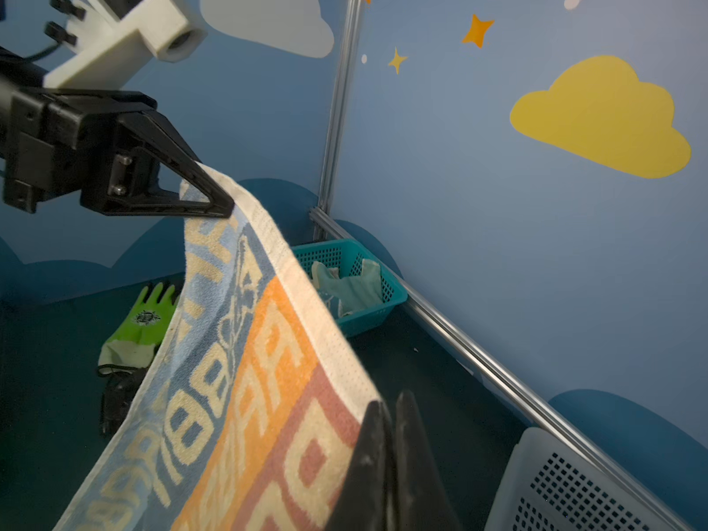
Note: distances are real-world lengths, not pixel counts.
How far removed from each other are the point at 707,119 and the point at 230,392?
595 mm

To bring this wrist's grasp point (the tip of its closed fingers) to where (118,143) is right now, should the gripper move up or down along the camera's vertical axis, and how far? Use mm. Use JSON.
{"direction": "up", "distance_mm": 117}

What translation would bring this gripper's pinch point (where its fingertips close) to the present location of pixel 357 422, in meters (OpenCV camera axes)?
(-0.005, 0.005, 0.006)

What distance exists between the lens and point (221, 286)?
0.765ft

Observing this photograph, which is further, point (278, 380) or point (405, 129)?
point (405, 129)

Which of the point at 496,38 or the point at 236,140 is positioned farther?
the point at 236,140

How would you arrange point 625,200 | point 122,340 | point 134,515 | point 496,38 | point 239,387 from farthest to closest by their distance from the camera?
point 122,340 > point 496,38 > point 625,200 > point 134,515 > point 239,387

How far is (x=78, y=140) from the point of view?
17.6 centimetres

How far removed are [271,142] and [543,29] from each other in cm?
63.5

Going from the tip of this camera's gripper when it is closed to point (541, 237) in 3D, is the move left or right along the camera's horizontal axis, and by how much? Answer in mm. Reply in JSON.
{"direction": "right", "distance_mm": 334}

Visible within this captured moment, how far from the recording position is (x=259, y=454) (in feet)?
0.527

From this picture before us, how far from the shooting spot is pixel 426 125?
63.9 centimetres

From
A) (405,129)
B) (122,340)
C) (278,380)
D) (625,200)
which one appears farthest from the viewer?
(405,129)

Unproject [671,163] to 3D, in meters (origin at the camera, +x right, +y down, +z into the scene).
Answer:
(0.433, -0.129, 0.363)

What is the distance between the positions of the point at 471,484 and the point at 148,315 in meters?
0.673

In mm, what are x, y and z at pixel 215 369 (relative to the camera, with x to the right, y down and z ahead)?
(-99, 69, 228)

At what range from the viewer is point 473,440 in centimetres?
56.8

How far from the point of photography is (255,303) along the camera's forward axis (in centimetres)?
18.8

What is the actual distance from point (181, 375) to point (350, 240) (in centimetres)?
61.6

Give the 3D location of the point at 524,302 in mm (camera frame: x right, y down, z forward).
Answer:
(335, 66, 561)

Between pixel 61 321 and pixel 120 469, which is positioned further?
pixel 61 321

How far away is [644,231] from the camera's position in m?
0.401

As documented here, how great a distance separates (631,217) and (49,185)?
0.634 metres

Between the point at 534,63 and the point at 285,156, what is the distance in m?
0.625

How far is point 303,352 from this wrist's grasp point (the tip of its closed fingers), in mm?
55

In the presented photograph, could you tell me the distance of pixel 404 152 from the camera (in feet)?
2.303

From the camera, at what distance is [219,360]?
0.227m
